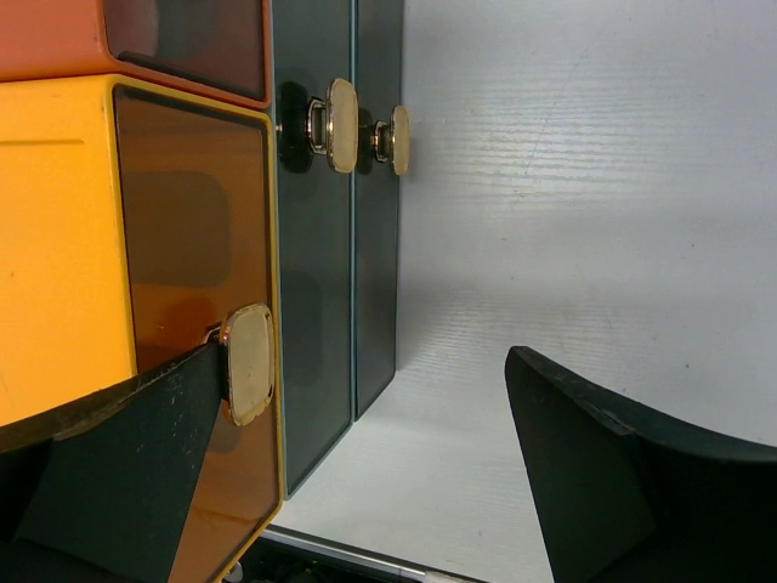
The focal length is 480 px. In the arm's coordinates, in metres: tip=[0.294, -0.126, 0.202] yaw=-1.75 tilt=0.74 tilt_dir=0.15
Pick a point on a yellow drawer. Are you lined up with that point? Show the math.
Yellow drawer: pixel (61, 243)
Going straight down, the gripper lands at: (454, 273)
Error right in the image ≈ -0.072 m
Error up in the image ≈ 0.035 m
Image right, in the arm's axes = (cos(yaw), sin(yaw)) = (cos(-1.75), sin(-1.75)) = (-0.178, -0.984)
Image up, in the arm's axes = (-sin(yaw), cos(yaw)) = (0.984, -0.178)
Move = error right * image right + error up * image up = -0.072 * (-0.178, -0.984) + 0.035 * (0.984, -0.178) = (0.047, 0.065) m
New position = tip + move = (0.294, -0.126) + (0.047, 0.065) = (0.341, -0.061) m
Distance to move = sqrt(0.047^2 + 0.065^2) = 0.080 m
Lined up (within 0.02 m)? 0.080 >= 0.02, so no
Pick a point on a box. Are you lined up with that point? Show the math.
Box: pixel (316, 243)
Going straight down, the gripper lands at: (454, 273)
Error right in the image ≈ -0.046 m
Error up in the image ≈ 0.028 m
Image right, in the arm's axes = (cos(yaw), sin(yaw)) = (cos(-1.75), sin(-1.75)) = (-0.178, -0.984)
Image up, in the arm's axes = (-sin(yaw), cos(yaw)) = (0.984, -0.178)
Move = error right * image right + error up * image up = -0.046 * (-0.178, -0.984) + 0.028 * (0.984, -0.178) = (0.036, 0.040) m
New position = tip + move = (0.294, -0.126) + (0.036, 0.040) = (0.330, -0.086) m
Distance to move = sqrt(0.036^2 + 0.040^2) = 0.054 m
Lined up (within 0.02 m)? 0.054 >= 0.02, so no
